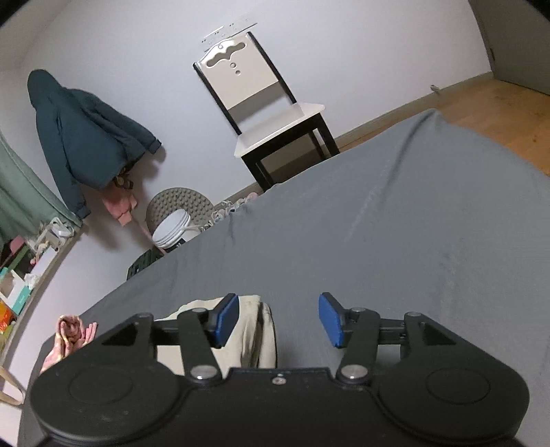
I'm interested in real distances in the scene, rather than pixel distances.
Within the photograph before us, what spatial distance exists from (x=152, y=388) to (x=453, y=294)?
207mm

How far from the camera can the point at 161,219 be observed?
1546mm

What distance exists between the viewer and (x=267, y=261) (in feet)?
1.005

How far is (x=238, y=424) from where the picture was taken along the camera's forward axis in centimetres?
4.2

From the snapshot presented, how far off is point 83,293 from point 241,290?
1217 millimetres

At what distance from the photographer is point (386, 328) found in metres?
0.080

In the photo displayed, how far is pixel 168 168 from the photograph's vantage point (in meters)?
1.425

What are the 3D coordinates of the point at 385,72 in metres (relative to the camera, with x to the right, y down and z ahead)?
(0.694, -1.078, 1.324)

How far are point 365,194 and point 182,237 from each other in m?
1.253

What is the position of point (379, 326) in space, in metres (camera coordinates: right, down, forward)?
(0.034, 0.031, 0.079)

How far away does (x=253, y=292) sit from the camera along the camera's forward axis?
28.2 centimetres

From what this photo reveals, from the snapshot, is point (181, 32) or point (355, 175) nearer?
point (355, 175)

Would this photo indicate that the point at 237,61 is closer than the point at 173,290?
No

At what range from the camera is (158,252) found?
4.795ft

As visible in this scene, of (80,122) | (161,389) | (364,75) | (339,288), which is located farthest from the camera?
(364,75)

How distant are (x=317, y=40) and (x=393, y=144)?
4.365 feet

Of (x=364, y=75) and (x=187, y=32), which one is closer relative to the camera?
(x=187, y=32)

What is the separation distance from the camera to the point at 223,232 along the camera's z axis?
0.414m

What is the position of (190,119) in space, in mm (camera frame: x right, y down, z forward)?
(-514, -675, 1298)

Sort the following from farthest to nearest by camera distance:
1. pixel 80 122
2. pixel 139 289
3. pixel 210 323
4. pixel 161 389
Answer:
pixel 80 122
pixel 139 289
pixel 210 323
pixel 161 389

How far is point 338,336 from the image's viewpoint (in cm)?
9.0

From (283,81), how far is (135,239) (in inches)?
51.80

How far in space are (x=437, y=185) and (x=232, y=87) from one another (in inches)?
50.64
